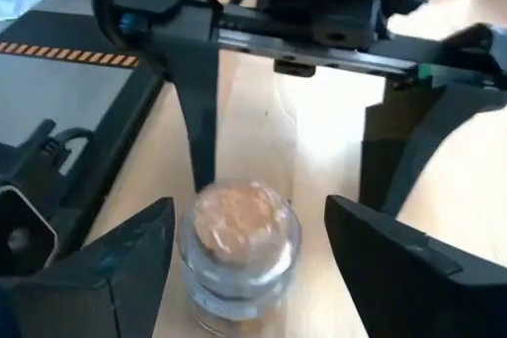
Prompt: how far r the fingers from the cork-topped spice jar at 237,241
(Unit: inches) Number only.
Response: 0.8

